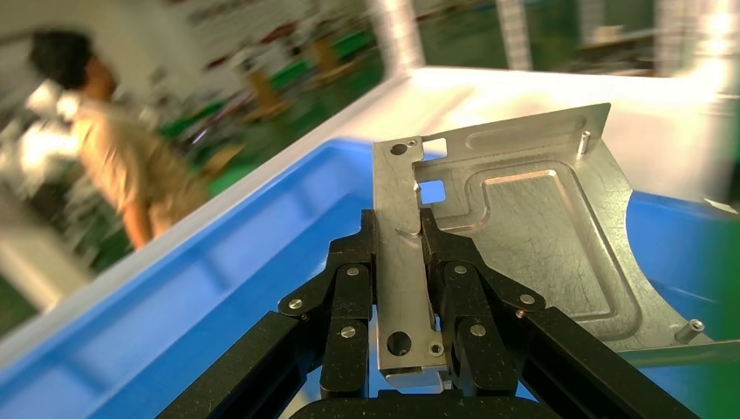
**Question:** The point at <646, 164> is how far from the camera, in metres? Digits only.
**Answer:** 0.37

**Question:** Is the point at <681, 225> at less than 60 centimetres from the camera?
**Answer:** yes

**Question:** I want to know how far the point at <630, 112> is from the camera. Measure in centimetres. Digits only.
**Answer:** 44

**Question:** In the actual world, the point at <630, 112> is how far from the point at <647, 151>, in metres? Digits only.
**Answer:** 0.08

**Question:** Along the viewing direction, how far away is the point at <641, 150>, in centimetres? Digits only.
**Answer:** 39

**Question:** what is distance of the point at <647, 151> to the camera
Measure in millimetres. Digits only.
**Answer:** 386

